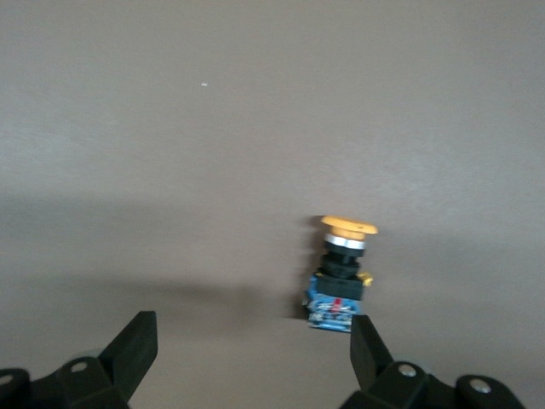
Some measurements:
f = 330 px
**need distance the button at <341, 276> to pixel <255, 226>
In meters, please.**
0.072 meters

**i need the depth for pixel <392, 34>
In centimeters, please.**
25.2 centimeters

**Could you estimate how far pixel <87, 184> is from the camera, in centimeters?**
23.4 centimeters

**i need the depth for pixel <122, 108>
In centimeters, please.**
23.4 centimeters

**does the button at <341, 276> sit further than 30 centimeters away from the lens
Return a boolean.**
False

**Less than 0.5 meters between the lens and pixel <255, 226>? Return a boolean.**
True

